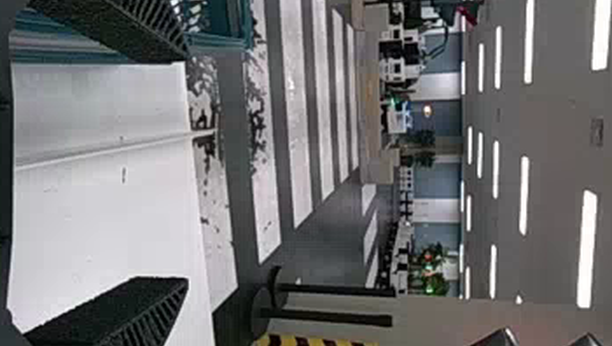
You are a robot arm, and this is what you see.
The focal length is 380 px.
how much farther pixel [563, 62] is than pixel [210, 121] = 7.1 feet
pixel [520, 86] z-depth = 19.7 feet
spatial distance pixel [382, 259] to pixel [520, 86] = 17.9 feet
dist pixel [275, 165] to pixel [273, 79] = 2.1 feet
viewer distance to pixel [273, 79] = 9.4 feet
